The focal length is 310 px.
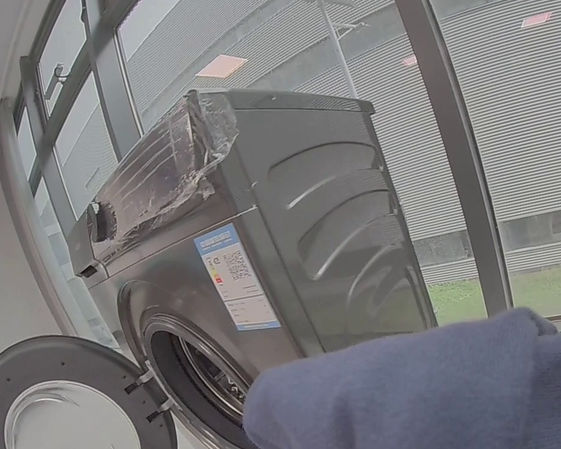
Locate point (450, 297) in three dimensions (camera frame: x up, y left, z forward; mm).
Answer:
(-249, -575, 945)

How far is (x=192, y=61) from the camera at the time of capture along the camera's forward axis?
1.380 m

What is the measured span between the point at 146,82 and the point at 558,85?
1.798 meters

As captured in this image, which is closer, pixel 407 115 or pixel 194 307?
pixel 194 307

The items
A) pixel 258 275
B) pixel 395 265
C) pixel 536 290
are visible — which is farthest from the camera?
pixel 536 290

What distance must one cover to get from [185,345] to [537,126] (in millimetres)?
1056

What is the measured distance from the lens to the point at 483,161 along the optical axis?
2.612 ft

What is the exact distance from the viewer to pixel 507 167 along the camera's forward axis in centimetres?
75.2

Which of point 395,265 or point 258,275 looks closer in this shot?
point 258,275

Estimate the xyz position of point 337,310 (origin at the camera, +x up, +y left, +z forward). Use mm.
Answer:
(-100, -63, 353)

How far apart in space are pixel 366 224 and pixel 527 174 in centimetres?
64.7

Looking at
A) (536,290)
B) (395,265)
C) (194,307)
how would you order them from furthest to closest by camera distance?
1. (536,290)
2. (395,265)
3. (194,307)

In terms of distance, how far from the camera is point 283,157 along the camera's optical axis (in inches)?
13.88

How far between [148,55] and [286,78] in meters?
0.922

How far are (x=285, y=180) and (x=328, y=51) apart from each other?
2.690ft

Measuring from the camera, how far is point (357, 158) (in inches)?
19.03

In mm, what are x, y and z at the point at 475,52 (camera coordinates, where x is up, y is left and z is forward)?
(514, -504, 716)

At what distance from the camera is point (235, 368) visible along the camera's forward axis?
407 mm

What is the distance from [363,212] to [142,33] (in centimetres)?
173.4

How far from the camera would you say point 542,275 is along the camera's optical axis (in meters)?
0.750

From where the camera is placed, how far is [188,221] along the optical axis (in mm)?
331

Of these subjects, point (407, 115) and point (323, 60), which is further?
point (323, 60)

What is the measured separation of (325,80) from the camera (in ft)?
3.299
